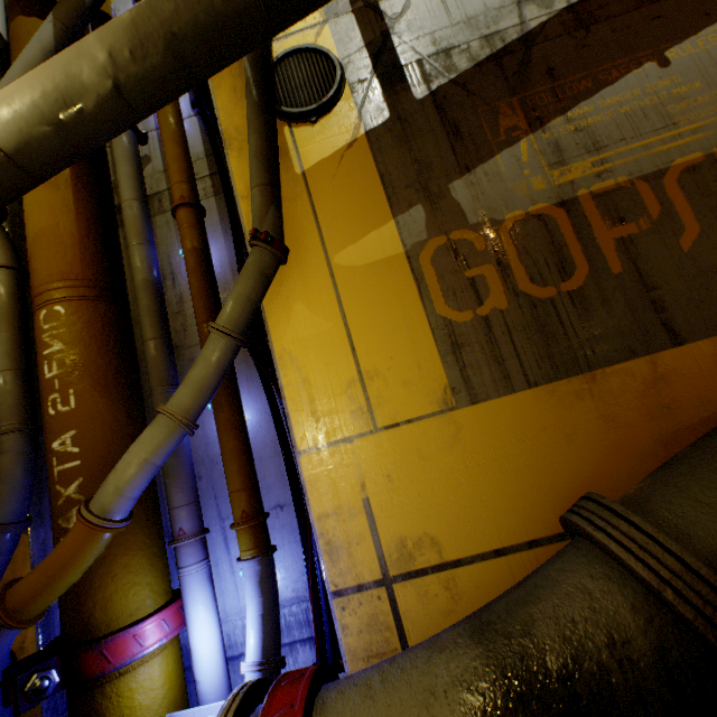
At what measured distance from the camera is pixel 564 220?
295cm

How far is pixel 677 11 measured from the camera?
316 centimetres

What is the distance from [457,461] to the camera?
272 centimetres

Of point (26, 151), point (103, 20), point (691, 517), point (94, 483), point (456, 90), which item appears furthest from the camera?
point (103, 20)

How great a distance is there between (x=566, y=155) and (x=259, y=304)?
9.43 feet

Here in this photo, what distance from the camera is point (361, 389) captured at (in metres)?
2.91

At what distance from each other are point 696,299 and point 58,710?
19.5 ft

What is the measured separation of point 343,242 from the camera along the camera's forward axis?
3.17 metres

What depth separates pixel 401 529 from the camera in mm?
2682

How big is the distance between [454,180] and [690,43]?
2.33 meters

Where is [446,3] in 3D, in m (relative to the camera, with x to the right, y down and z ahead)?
(0.85, -3.45, 3.48)

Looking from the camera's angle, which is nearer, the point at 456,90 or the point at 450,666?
the point at 450,666

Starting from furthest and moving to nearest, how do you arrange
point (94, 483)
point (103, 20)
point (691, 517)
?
1. point (103, 20)
2. point (94, 483)
3. point (691, 517)

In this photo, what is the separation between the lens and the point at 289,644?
3.05 meters

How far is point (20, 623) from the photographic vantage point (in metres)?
2.25

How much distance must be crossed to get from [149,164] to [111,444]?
10.5ft

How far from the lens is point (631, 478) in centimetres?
255

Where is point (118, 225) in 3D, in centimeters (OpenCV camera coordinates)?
(-272, -150, 405)

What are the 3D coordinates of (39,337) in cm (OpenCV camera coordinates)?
(-276, -18, 310)

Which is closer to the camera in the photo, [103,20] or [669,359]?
[669,359]

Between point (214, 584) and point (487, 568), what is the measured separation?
2.37 m

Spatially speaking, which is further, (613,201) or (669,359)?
(613,201)

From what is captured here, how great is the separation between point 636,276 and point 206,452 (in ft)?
13.1
